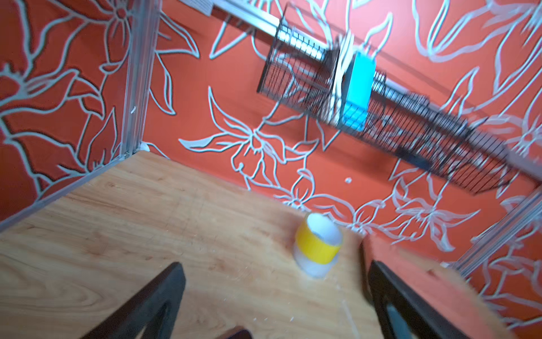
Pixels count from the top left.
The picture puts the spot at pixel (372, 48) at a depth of 46 cm.
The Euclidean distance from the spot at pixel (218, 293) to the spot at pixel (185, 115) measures 41 cm.
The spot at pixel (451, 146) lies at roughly 53 cm from the camera.
